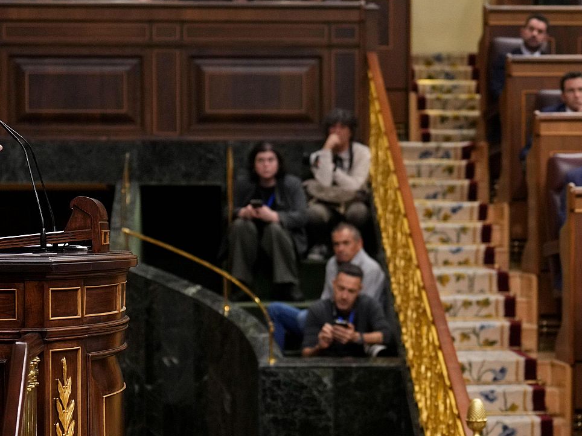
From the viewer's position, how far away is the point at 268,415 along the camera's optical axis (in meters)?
9.43

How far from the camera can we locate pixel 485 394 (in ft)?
32.8

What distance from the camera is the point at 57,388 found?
15.4ft

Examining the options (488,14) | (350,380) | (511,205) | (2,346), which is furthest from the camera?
(488,14)

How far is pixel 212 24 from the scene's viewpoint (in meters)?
13.6

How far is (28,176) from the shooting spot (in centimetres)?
1350

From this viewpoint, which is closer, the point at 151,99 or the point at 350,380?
the point at 350,380

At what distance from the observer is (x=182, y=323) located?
1075 centimetres

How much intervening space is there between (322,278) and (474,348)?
1125 millimetres

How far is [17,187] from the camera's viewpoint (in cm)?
1366

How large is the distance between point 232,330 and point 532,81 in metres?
3.24

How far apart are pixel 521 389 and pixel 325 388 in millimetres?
1021

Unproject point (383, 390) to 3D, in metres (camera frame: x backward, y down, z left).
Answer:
(-9.46, 0.68, -0.37)

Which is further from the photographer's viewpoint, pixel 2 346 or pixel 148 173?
pixel 148 173

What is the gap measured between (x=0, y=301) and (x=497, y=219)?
8071 millimetres

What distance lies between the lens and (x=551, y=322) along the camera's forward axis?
35.7ft

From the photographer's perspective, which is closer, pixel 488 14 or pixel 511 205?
pixel 511 205

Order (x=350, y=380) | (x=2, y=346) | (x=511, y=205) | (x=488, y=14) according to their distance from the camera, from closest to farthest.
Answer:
(x=2, y=346), (x=350, y=380), (x=511, y=205), (x=488, y=14)

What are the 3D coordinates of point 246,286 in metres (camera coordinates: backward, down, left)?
(-11.23, 0.32, 0.21)

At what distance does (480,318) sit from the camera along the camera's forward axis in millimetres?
11239

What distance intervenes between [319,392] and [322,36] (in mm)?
4525

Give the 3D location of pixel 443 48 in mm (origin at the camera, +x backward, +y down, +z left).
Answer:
(-19496, -1379, -1239)

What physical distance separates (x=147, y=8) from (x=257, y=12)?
2.04ft
